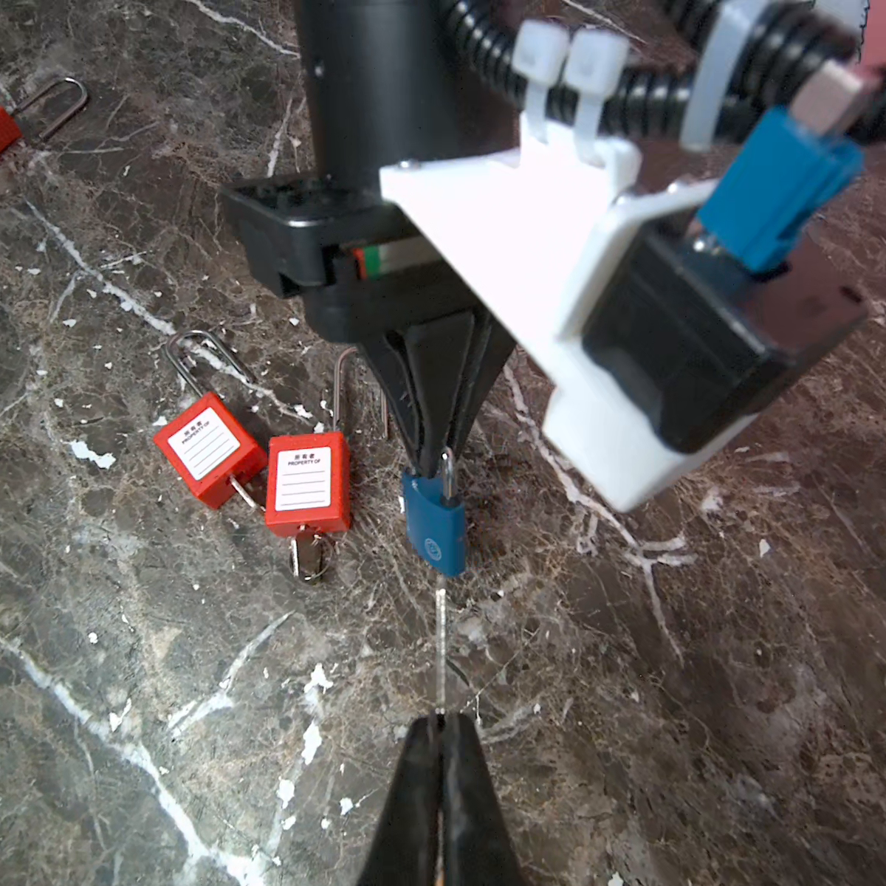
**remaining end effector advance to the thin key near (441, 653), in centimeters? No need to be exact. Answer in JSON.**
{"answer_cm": 11}

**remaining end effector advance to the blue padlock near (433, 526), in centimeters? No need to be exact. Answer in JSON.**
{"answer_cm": 11}

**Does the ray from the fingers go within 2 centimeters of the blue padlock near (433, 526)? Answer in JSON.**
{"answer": false}

